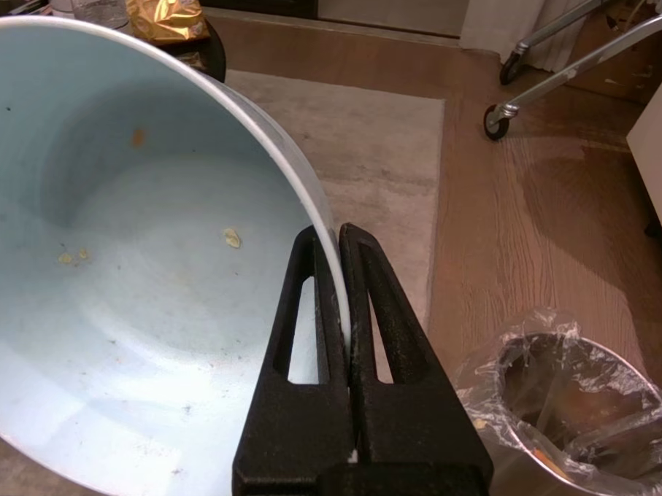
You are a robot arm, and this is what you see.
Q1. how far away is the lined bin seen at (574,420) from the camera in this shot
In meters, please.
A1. 0.609 meters

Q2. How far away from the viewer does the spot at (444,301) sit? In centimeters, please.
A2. 104.7 centimeters

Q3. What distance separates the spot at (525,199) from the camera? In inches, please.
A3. 52.0 inches

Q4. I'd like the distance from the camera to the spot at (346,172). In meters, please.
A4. 1.321 meters

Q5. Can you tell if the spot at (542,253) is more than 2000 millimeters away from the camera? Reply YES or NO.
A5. NO

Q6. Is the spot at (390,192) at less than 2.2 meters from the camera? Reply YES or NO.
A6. YES

